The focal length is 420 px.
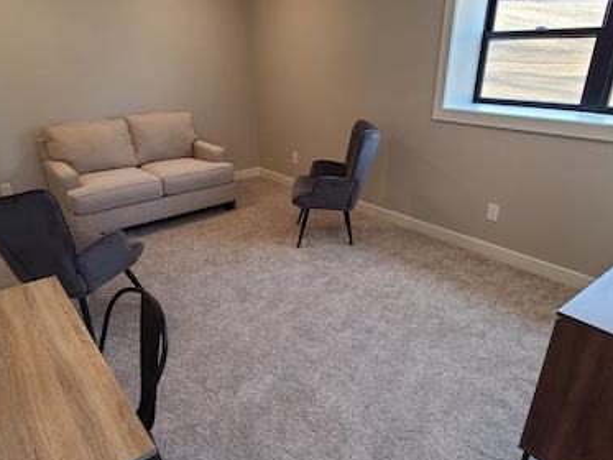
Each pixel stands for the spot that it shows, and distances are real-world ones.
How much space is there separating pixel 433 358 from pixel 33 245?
211 centimetres

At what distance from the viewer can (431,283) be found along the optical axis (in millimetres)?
2898

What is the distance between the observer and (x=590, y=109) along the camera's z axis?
9.11 feet

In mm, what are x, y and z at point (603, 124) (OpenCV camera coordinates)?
(1723, -601, 2523)

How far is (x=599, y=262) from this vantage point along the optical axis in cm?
269

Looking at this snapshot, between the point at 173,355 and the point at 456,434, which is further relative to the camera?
the point at 173,355

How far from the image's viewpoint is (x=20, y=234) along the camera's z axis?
2012 millimetres

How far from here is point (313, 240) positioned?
11.7 ft

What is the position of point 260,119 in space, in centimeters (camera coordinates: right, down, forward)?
(-56, -130, 512)

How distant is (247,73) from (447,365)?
13.3 feet

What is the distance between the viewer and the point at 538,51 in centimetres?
295

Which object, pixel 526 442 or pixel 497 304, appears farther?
pixel 497 304

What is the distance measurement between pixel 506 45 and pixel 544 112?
1.84 feet

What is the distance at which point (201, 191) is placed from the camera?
12.9 ft

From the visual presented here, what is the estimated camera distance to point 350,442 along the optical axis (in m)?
1.68

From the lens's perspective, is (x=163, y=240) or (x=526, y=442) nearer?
(x=526, y=442)

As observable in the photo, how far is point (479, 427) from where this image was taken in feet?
5.74

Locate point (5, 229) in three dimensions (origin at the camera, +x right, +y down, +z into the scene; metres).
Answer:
(-1.43, 0.00, 1.97)

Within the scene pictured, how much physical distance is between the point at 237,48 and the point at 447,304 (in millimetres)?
3717

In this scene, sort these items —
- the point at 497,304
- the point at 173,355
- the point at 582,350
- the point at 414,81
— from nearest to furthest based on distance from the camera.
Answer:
the point at 582,350 → the point at 173,355 → the point at 497,304 → the point at 414,81

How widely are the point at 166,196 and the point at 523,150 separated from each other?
2.84 metres

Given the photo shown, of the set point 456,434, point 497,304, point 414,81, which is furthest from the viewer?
point 414,81

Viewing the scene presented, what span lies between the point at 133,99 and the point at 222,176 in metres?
1.27
